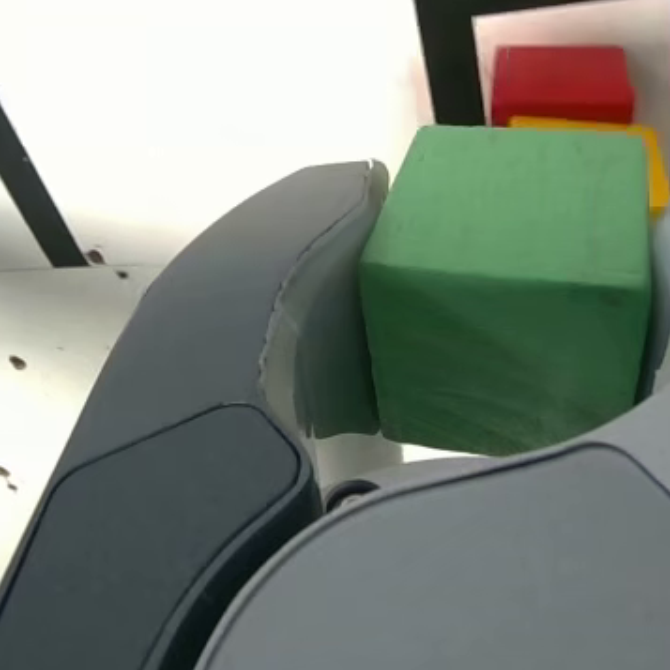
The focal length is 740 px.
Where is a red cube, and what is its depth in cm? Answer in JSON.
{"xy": [543, 81], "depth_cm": 21.7}
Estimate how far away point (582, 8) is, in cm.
22.8
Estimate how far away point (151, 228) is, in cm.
31.4
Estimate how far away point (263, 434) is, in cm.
7.2
